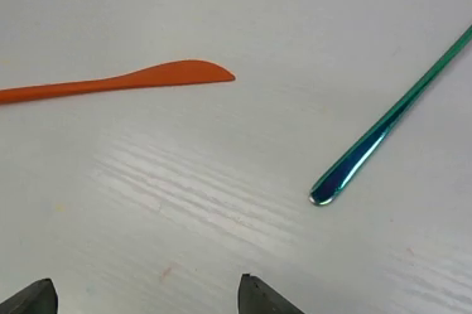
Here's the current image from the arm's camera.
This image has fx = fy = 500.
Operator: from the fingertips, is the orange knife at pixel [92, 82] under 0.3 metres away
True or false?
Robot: true
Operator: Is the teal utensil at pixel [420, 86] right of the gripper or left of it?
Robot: right
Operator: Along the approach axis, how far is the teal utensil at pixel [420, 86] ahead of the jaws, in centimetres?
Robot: 12.1
